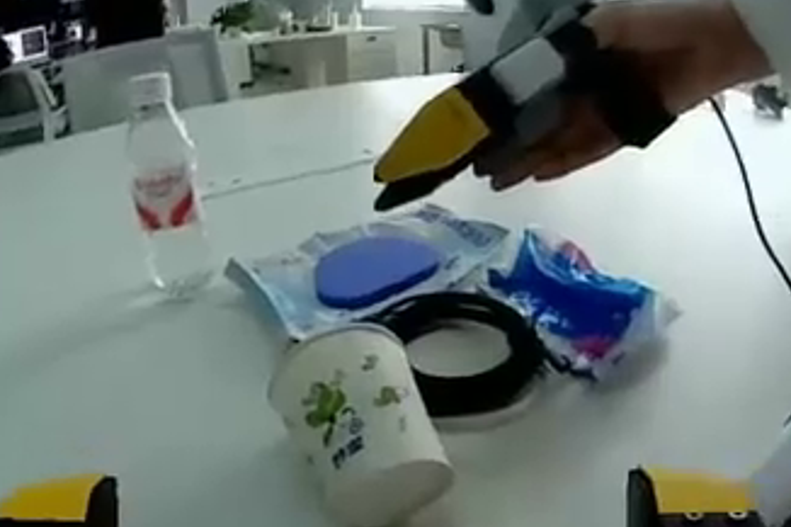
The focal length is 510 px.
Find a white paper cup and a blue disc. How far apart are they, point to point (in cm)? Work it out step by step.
White paper cup: pixel (343, 392), depth ~ 21.8 cm
Blue disc: pixel (365, 270), depth ~ 40.0 cm
Gap across the image ~ 4.8 cm
Depth gap = 40.0 - 21.8 = 18.2 cm
Total distance = sqrt(gap across the image**2 + depth gap**2) = sqrt(4.8**2 + 18.2**2) = 18.8 cm
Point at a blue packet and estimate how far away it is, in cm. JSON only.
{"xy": [590, 319], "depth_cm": 32.8}
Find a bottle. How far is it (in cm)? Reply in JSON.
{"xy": [158, 149], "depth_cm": 34.0}
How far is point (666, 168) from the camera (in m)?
0.662
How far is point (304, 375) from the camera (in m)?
0.232
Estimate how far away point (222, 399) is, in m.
0.294
